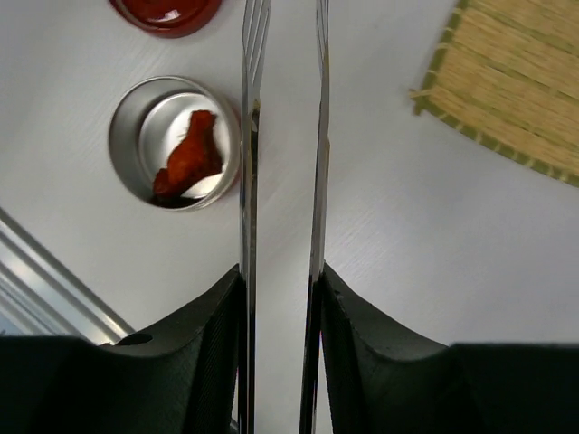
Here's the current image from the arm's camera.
How much approach distance remains between the fingertips and the metal bowl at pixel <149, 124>? In cm, please. Just the number.
20.1
What's the forward offset of the red food at pixel <195, 160> from the fingertips along the tool axis? In cm, please. Just the number.
14.8
what's the side-to-side gap from the fingers to the metal bowl
In cm, please. Just the number. Count right as positive.
-12.7
How far to the left or right of where the gripper is pointing is the round red lid? In cm, please. Just the number. Count right as positive.
-10.3
If I wanted my jaws lined up with the red food at pixel <195, 160>, how far would I slide sideways? In cm, please. Just the number. Count right as positive.
-7.4
Tell me how far into the scene the round red lid sits, measured from the camera. In cm, please. Just the number.
31.5
